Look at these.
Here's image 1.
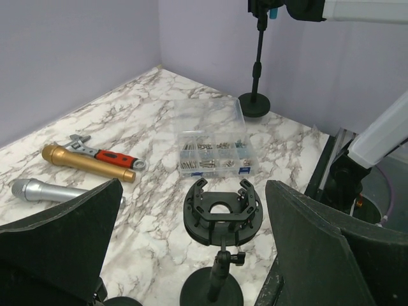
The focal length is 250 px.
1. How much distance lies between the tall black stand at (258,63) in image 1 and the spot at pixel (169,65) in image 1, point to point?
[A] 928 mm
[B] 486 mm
[B] 486 mm
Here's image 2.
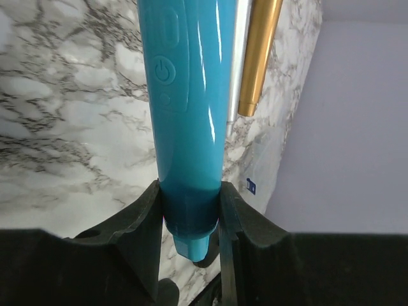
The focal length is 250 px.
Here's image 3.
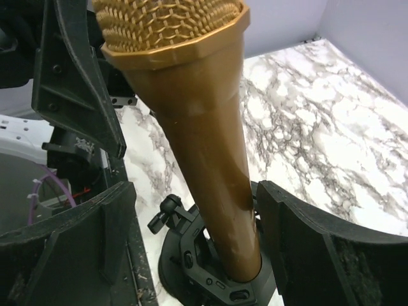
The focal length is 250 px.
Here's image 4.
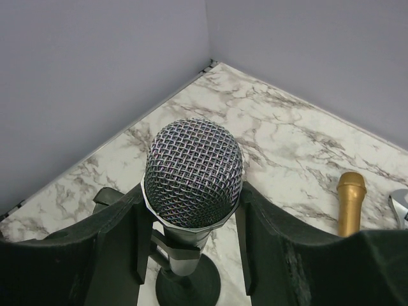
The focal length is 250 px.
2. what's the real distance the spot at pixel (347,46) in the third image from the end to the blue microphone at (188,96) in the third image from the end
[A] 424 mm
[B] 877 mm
[B] 877 mm
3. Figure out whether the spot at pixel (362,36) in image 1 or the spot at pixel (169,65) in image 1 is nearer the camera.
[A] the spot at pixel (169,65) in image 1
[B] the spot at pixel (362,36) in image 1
[B] the spot at pixel (362,36) in image 1
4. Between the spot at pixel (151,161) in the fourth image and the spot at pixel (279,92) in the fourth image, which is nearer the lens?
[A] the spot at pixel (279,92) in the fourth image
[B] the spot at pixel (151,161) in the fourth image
[B] the spot at pixel (151,161) in the fourth image
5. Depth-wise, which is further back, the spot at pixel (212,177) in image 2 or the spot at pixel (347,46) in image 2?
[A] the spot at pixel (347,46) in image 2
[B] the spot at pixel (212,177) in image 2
[A] the spot at pixel (347,46) in image 2
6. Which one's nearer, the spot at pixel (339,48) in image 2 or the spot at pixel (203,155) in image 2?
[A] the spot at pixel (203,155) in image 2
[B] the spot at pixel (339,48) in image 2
[A] the spot at pixel (203,155) in image 2
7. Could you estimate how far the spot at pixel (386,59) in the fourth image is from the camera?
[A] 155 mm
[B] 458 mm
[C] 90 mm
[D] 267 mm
[B] 458 mm
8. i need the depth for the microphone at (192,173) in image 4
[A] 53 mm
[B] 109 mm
[B] 109 mm
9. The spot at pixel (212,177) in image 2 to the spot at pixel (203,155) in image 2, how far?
15 mm.
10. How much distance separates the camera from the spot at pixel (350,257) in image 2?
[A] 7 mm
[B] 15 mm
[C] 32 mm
[C] 32 mm
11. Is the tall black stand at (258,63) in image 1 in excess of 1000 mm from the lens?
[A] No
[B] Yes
[A] No
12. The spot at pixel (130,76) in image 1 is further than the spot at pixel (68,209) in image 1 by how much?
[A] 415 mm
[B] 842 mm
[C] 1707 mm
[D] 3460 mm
[B] 842 mm
